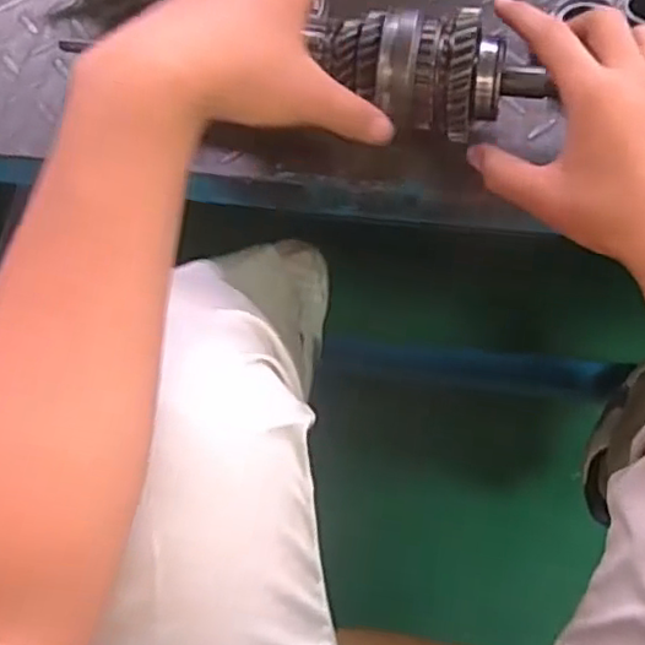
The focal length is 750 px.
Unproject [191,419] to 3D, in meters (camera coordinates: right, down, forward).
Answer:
(-0.058, 0.043, 0.349)

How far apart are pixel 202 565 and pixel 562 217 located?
24.4 cm

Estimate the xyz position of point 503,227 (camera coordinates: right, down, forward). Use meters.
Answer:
(0.114, -0.060, 0.459)

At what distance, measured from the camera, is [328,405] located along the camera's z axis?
1.05 m

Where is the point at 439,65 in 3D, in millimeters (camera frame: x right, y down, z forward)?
(68, -149, 421)

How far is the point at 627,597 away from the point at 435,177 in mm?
263

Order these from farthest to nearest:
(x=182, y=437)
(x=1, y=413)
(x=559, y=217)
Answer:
(x=559, y=217) → (x=182, y=437) → (x=1, y=413)

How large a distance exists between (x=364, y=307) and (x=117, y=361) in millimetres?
723

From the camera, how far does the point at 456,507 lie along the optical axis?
963 mm

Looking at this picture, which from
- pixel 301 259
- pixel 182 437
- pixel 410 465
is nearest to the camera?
pixel 182 437

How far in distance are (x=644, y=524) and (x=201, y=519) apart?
0.752ft

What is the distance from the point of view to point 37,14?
1.831ft

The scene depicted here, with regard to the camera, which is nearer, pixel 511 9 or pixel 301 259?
pixel 511 9

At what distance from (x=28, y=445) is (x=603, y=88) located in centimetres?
31.4

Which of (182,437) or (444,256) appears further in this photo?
(444,256)

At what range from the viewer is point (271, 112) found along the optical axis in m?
0.34

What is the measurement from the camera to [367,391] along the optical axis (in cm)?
103.3

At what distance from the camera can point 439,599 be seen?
0.95 meters

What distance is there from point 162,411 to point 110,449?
0.03m

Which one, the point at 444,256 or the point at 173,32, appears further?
the point at 444,256

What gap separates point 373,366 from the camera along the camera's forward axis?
102.9cm

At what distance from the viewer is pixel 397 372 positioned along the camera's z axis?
3.334 ft

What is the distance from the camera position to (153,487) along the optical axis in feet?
1.12
